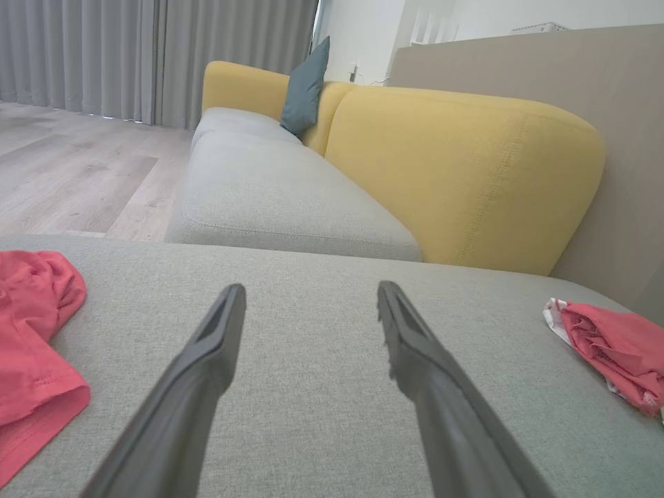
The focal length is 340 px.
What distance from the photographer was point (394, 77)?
5.944 ft

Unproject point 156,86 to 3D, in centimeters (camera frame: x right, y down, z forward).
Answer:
(-167.9, -156.8, 317.0)

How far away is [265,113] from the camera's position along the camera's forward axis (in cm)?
270.4

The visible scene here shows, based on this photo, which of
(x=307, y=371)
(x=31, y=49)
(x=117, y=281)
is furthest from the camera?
(x=31, y=49)

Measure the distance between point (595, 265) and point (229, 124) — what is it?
1.601 meters

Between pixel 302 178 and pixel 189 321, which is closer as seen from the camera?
pixel 189 321

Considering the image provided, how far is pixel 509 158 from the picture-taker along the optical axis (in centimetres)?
69.7

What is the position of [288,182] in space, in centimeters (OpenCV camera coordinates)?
(-11.3, -17.1, 87.3)

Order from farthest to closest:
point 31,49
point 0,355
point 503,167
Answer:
point 31,49, point 503,167, point 0,355

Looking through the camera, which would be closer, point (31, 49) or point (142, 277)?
point (142, 277)

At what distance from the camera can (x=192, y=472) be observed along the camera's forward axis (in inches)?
2.39

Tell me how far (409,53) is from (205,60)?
2.360 m

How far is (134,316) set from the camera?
29.2 centimetres

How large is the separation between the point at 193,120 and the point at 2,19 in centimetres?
171.1

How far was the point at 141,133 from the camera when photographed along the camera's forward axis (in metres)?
2.746

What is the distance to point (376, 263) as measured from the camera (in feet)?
1.772

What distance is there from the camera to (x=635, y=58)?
76.3cm

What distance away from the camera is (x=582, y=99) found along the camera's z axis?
873 millimetres

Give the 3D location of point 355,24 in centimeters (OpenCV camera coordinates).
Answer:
(16.1, -152.5, 234.7)

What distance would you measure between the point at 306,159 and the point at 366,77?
1.137 m

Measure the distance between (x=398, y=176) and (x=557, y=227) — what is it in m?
0.423

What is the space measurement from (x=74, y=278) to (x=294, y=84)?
6.576 ft

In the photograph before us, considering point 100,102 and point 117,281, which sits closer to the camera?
point 117,281
